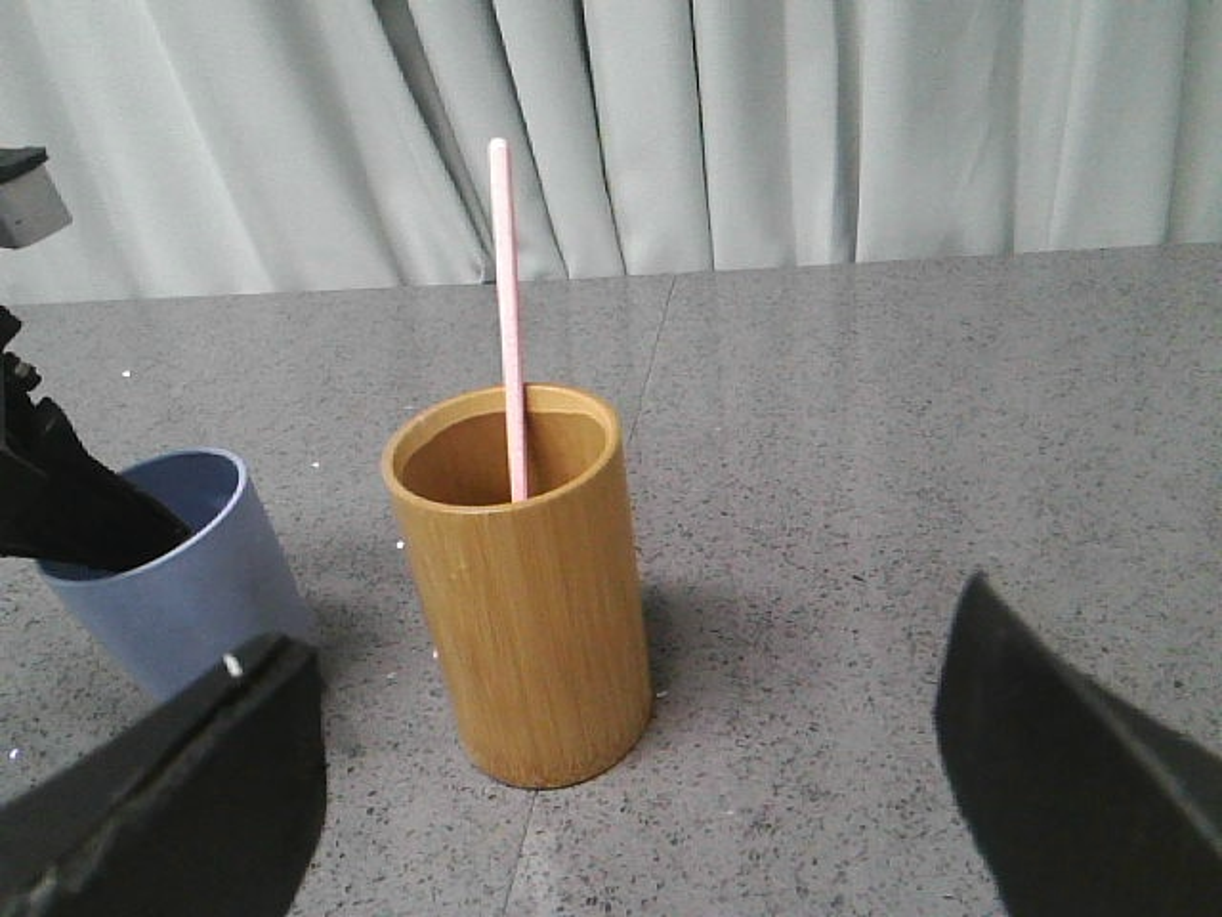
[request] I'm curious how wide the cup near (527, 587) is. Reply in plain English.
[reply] The real width of the cup near (527, 587) is roughly 7.6 cm.
